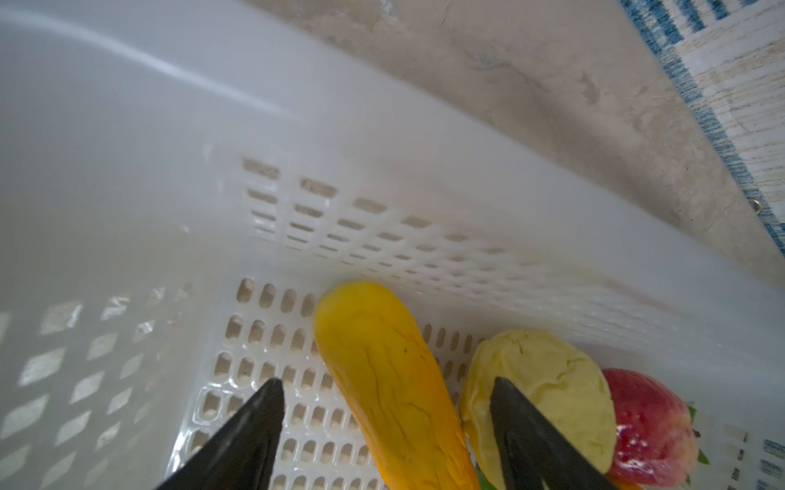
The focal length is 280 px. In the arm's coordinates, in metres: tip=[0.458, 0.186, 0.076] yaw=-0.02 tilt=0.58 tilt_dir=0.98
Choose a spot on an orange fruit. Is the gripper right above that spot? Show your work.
Orange fruit: at (395, 382)
Going straight down, the gripper lands at: (376, 386)
Gap right in the picture ≈ 0.007 m
Gap up in the picture ≈ 0.000 m
Picture right, in the arm's axes = (cos(yaw), sin(yaw)) = (cos(-0.02), sin(-0.02)) = (1.000, -0.020)
Picture up, in the arm's axes = (-sin(yaw), cos(yaw)) = (0.020, 1.000)
Move = gap right × picture right + gap up × picture up = 0.007 × (1.000, -0.020) + 0.000 × (0.020, 1.000) = (0.007, 0.000) m
Goal = tip + move = (0.458, 0.186) + (0.007, 0.000) = (0.465, 0.186) m
Distance to move = √(0.007² + 0.000²) = 0.007 m
Lined up (within 0.02 m)? 0.007 < 0.02, so yes
